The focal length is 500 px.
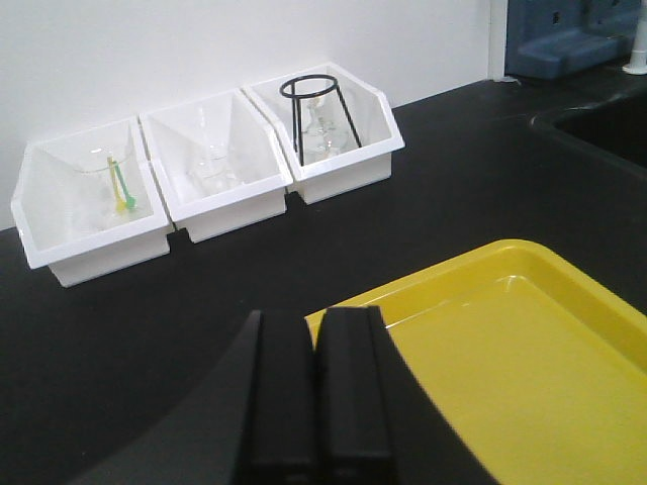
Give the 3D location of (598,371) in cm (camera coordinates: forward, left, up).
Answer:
(40.5, -22.9, -12.2)

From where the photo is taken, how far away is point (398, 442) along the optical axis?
7.4cm

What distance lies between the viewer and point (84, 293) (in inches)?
23.31

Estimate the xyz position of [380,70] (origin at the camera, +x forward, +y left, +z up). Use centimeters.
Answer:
(85.5, -11.3, 25.9)

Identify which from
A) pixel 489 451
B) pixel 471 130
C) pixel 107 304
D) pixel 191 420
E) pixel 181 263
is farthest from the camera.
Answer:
pixel 471 130

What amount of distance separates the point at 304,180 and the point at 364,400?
55.4cm

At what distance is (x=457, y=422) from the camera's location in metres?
0.390

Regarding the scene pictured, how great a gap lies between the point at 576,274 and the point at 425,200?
0.225m

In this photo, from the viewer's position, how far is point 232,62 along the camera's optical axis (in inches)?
29.70

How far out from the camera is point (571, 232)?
55.0 centimetres

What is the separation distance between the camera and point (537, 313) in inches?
18.20

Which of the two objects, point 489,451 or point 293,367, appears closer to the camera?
point 293,367

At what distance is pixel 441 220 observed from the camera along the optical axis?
604 millimetres

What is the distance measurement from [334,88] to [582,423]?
0.480m

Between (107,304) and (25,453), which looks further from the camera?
(107,304)

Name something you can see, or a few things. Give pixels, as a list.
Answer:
- black wire tripod [297, 123]

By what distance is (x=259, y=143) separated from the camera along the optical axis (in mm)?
666

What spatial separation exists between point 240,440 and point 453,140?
2.438 ft
